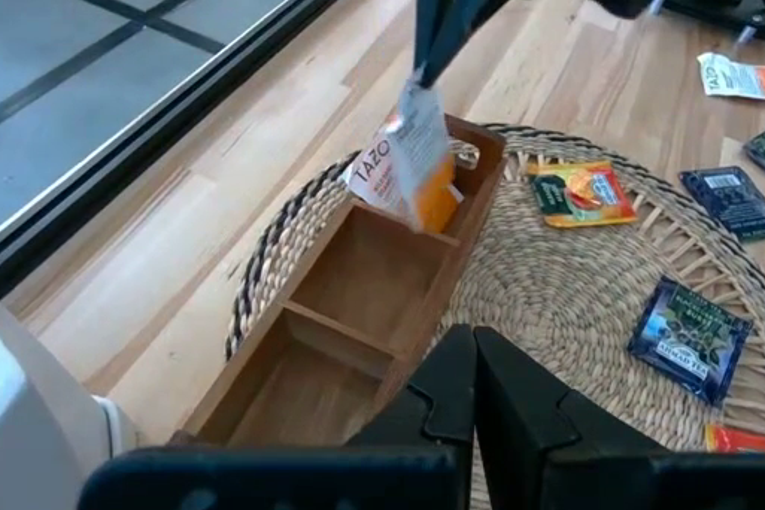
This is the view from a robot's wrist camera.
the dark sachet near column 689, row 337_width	2.4 inches
